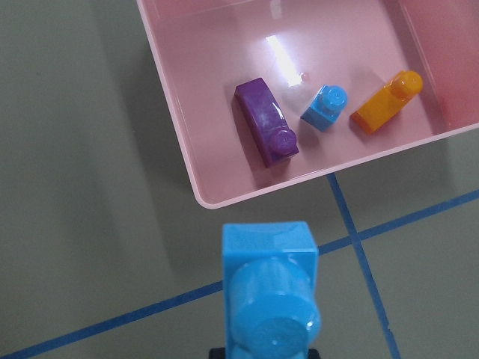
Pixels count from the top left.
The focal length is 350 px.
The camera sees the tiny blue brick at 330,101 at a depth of 35 centimeters.
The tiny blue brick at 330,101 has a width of 3 centimeters.
